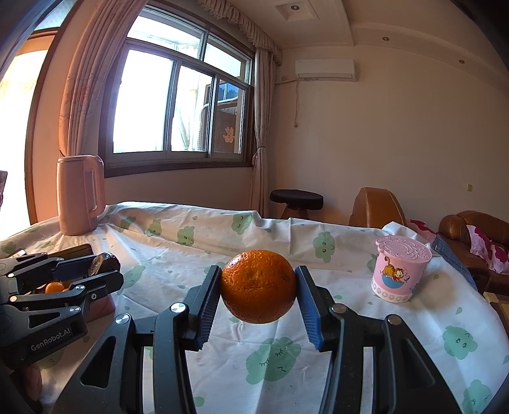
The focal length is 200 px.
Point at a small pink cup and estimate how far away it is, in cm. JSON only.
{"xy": [403, 258], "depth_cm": 21.7}
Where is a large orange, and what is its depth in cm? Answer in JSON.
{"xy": [258, 283], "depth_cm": 9.8}
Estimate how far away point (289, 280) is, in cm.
10.2
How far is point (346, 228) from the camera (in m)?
0.385
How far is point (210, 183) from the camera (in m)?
1.851
